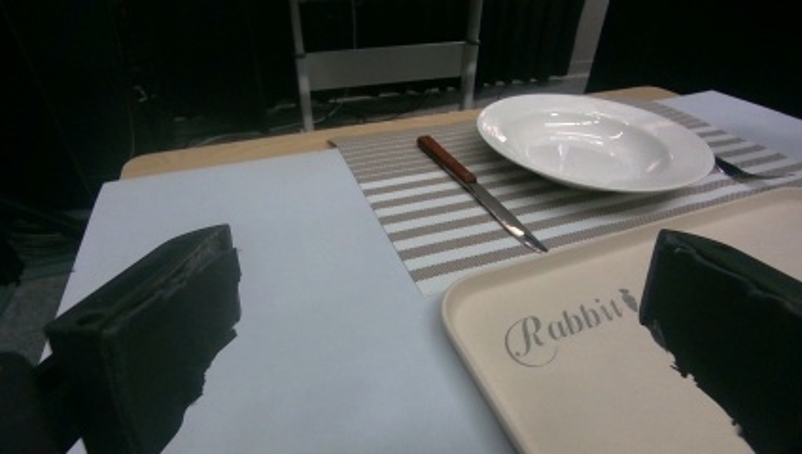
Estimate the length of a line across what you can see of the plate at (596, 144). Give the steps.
Actual size: about 20.5 cm
Opposite edges: (477, 123), (711, 164)
Apparent size = sqrt((711 - 477)^2 + (164 - 123)^2) = 238 px
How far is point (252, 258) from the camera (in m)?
0.29
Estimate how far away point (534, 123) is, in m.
0.45
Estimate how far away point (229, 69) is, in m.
1.57
